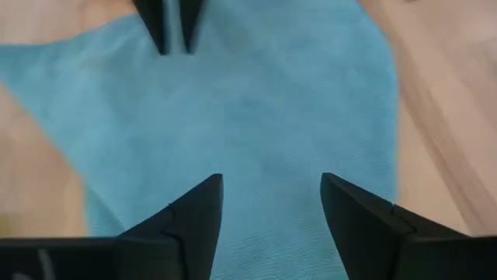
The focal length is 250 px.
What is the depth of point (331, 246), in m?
0.163
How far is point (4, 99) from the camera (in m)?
0.254
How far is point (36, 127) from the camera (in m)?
0.235
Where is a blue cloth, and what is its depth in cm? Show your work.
Position in the image: (266, 110)
Opposite edges: (52, 139), (395, 139)
Span in the image = 395 − 52 = 343 px
Physical span ≈ 28.9 cm
Distance from the camera = focal length × physical span / span in the image = 250 × 28.9 / 343 = 21.1 cm
